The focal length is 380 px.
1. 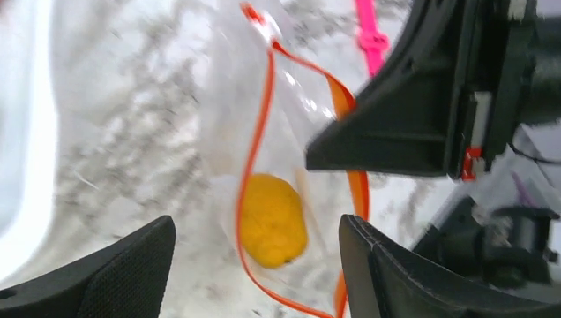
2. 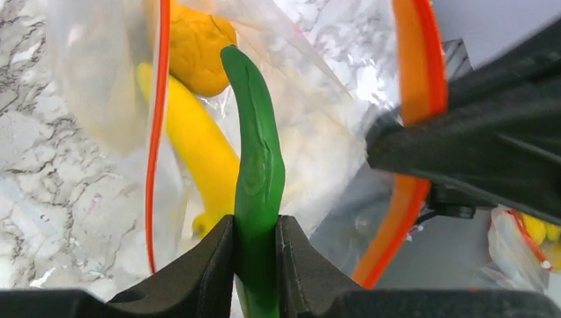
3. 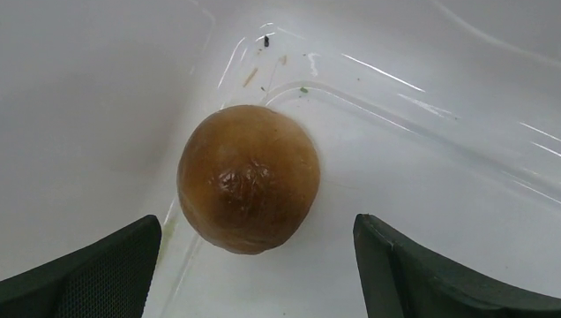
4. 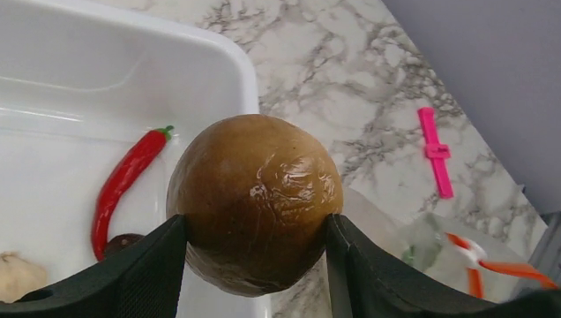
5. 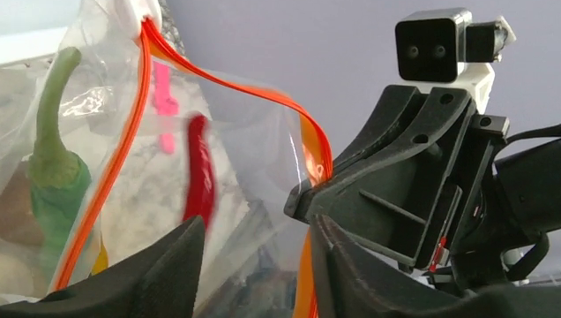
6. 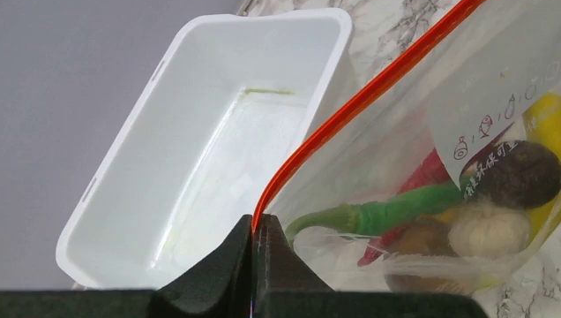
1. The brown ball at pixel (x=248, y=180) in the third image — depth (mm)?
Roughly 174 mm from the viewpoint.
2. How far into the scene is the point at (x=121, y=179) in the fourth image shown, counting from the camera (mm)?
About 378 mm.
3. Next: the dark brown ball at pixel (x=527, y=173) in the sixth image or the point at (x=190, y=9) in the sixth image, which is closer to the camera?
Looks like the dark brown ball at pixel (x=527, y=173) in the sixth image.
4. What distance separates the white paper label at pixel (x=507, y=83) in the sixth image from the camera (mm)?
Its depth is about 199 mm.
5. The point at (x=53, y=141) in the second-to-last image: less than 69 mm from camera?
no
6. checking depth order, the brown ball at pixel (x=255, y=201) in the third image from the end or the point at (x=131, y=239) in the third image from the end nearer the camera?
The nearer one is the brown ball at pixel (x=255, y=201) in the third image from the end.
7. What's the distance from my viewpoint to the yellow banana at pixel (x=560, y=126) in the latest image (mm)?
238 mm, roughly.
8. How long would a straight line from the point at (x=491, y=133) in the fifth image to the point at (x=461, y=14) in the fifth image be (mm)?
roughly 76 mm
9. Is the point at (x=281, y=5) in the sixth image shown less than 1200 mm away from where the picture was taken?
yes
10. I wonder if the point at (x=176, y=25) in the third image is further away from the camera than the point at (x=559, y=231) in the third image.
yes
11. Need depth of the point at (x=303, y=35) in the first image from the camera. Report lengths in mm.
Somewhere near 518 mm.
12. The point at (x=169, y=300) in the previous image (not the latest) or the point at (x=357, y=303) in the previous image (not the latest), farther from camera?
I'd go with the point at (x=169, y=300) in the previous image (not the latest).
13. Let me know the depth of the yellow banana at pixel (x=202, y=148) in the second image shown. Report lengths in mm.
About 264 mm from the camera.
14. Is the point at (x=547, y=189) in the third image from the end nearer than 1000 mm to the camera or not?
yes
